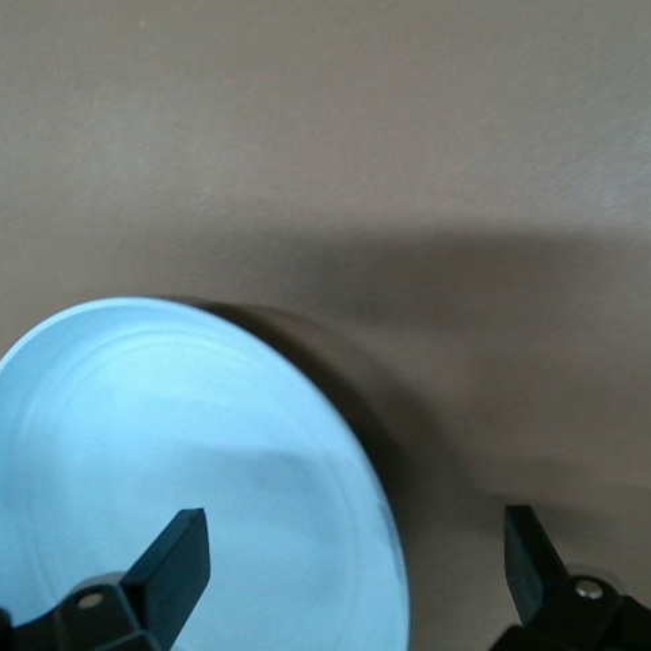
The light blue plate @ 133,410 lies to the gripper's left.
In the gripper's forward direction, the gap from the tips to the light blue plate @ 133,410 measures 5.5 cm.
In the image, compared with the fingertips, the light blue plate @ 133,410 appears higher.
